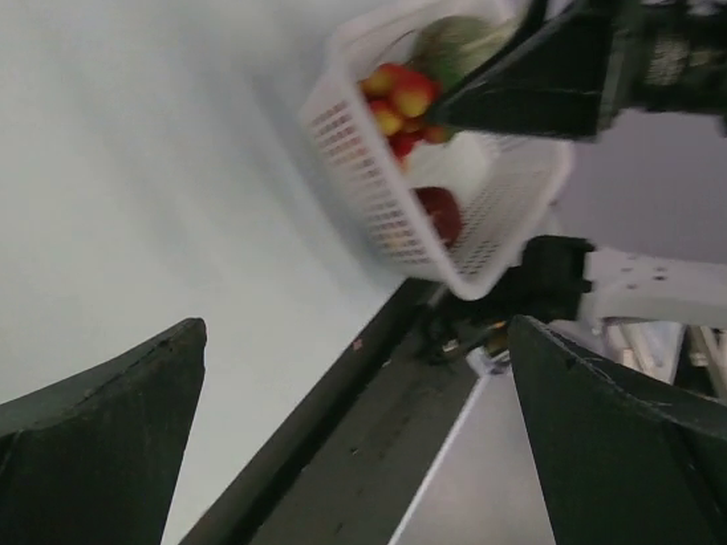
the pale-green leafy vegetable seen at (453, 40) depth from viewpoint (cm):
52
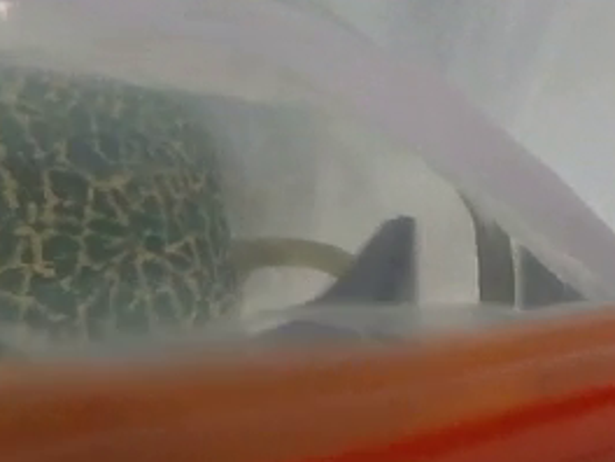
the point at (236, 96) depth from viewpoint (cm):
22
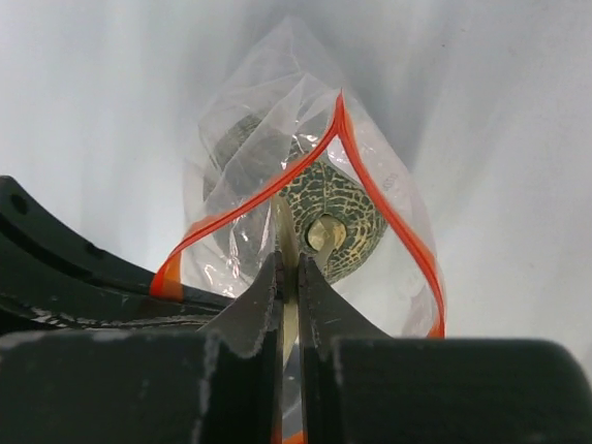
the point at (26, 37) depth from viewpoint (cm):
40
